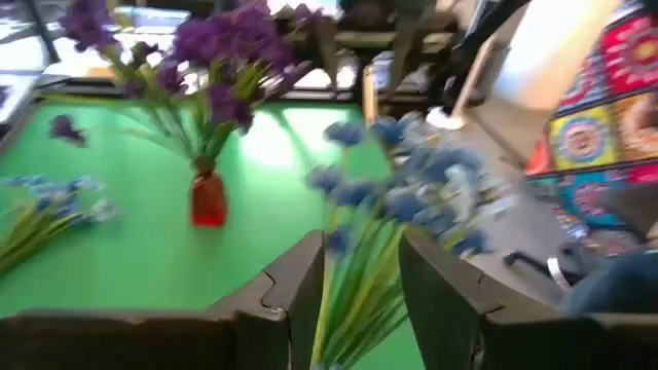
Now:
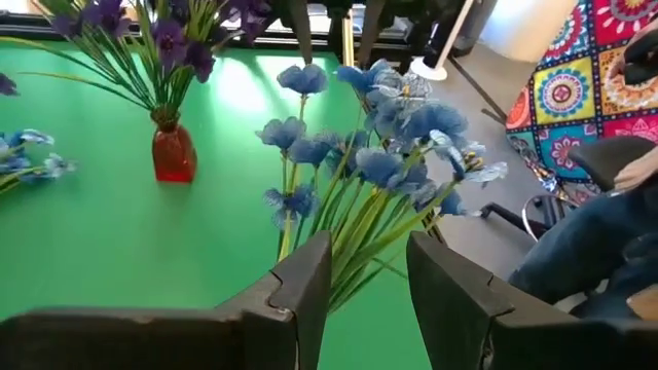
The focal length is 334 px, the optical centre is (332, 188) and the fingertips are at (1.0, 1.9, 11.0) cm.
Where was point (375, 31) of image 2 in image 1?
[396, 85]
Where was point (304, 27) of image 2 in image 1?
[332, 82]
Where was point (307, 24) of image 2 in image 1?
[335, 80]
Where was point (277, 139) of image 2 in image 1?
[322, 183]
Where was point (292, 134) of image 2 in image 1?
[334, 179]
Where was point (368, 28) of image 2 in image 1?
[392, 82]
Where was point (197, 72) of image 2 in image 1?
[239, 126]
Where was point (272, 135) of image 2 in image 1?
[319, 179]
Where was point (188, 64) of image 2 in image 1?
[232, 119]
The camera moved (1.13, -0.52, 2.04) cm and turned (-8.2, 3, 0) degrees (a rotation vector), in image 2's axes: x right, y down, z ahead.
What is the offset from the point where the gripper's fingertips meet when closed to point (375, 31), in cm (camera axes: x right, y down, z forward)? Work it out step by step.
In image 1: (396, 85)
Lens distortion: small
Without the rotation = (396, 85) rotated by (8.2, -3, 0) degrees = (381, 31)
Shift in x = 381 - 375 = 6 px, too small to triangulate
Depth ~ 31.1 cm
Right of the camera ~ 4.1 cm
Down from the camera ~ -14.8 cm
From the fingertips = (right, down, depth) - fingertips = (4.1, -14.8, 31.1) - (1.0, 1.9, 11.0) = (3.1, -16.7, 20.1) cm
If I closed now, would that point be between the fingertips? no
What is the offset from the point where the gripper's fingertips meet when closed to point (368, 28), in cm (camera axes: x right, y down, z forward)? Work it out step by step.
In image 1: (392, 82)
Lens distortion: small
Without the rotation = (392, 82) rotated by (8.2, -3, 0) degrees = (377, 28)
Shift in x = 377 - 368 = 9 px, too small to triangulate
Depth ~ 31.5 cm
Right of the camera ~ 3.5 cm
Down from the camera ~ -15.2 cm
From the fingertips = (right, down, depth) - fingertips = (3.5, -15.2, 31.5) - (1.0, 1.9, 11.0) = (2.5, -17.1, 20.5) cm
If I closed now, would that point be between the fingertips? no
